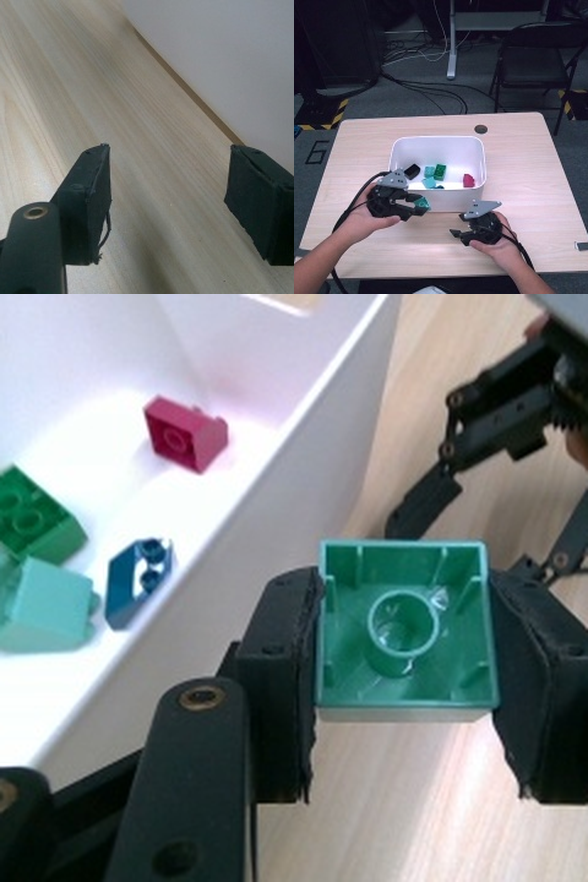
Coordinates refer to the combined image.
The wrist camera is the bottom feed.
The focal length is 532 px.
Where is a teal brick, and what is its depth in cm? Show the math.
Position in the image: (402, 626)
Endpoints: (406, 718), (409, 542)
Size in the image = √((409 − 406)² + (718 − 542)²) = 176 px
Real size ≈ 3.5 cm
Depth = focal length × real size / size in the image = 532 × 3.5 / 176 = 10.6 cm
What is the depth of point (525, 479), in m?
0.326
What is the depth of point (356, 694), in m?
0.103
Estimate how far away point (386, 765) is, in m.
0.237
